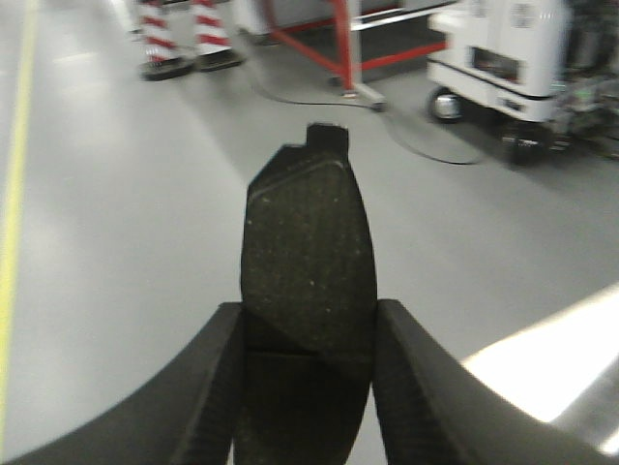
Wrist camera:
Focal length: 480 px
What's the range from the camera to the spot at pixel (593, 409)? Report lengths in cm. around 36.1 cm
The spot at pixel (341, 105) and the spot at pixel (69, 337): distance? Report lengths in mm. around 1884 mm
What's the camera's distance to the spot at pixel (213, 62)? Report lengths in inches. around 138.8 in
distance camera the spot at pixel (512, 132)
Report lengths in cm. around 203.0 cm
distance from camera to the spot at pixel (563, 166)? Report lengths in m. around 2.014 m
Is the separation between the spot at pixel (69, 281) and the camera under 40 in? no
